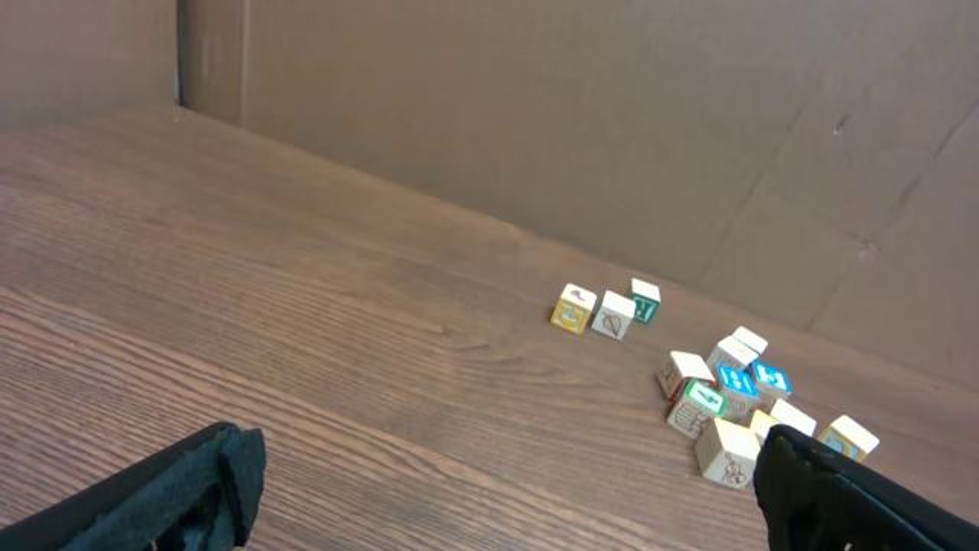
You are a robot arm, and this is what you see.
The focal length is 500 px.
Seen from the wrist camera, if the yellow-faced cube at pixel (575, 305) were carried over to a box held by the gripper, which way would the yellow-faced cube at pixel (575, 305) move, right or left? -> Left.
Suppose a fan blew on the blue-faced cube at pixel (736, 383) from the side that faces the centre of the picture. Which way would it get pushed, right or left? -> Right.
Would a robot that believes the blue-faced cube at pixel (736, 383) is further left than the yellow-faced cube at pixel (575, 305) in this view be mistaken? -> Yes.
